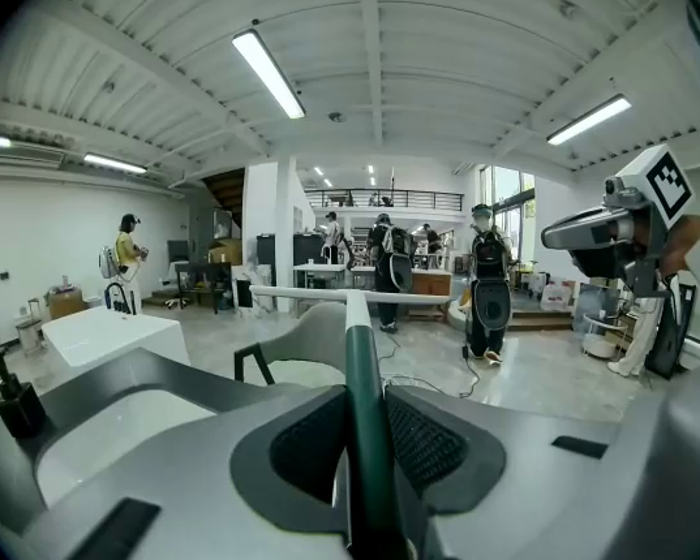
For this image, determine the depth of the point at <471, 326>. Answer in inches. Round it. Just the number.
81

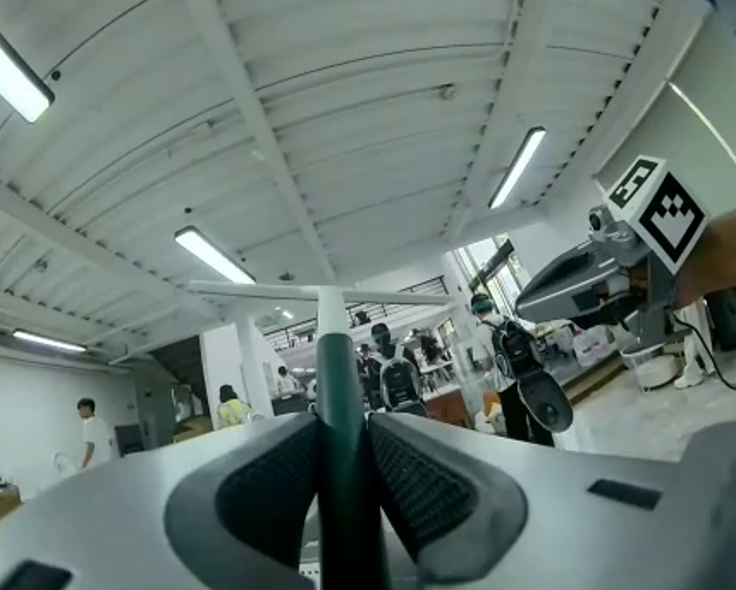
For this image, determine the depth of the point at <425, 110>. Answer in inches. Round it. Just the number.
72

